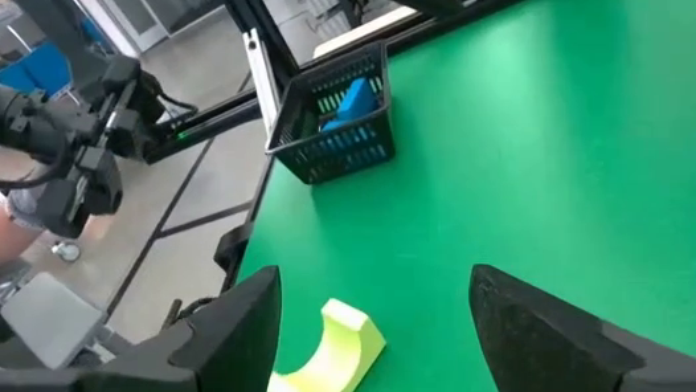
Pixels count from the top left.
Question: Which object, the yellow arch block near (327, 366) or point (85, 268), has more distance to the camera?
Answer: point (85, 268)

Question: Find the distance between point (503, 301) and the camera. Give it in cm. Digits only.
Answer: 8.8

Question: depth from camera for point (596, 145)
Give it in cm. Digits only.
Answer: 28.0

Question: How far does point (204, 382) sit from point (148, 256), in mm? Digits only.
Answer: 2397

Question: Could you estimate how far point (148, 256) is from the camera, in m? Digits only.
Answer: 2.202

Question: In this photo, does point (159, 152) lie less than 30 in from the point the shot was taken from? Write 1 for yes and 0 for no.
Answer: 1

